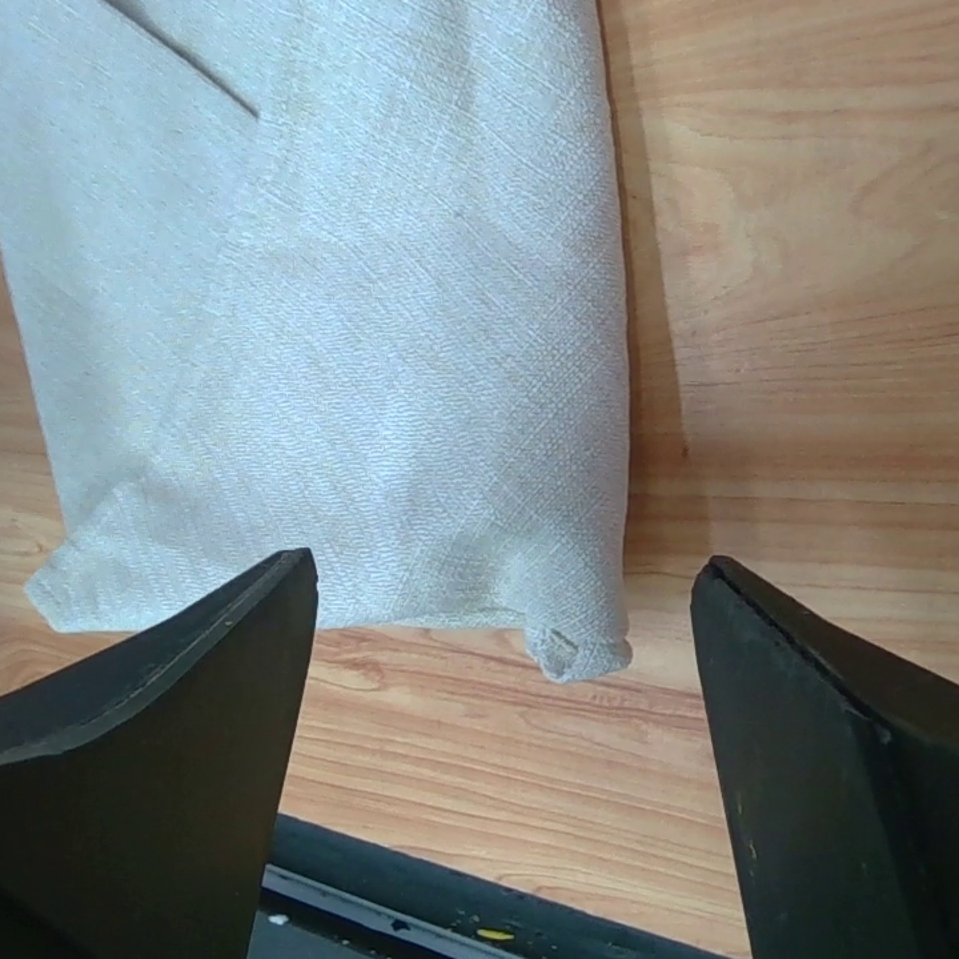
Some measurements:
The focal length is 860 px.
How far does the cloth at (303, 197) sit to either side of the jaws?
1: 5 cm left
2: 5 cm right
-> 1
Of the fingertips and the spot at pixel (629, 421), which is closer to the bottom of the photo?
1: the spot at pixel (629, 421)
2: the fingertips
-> 2
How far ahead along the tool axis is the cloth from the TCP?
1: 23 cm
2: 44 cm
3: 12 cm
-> 3
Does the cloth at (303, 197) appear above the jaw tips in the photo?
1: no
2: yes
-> 2
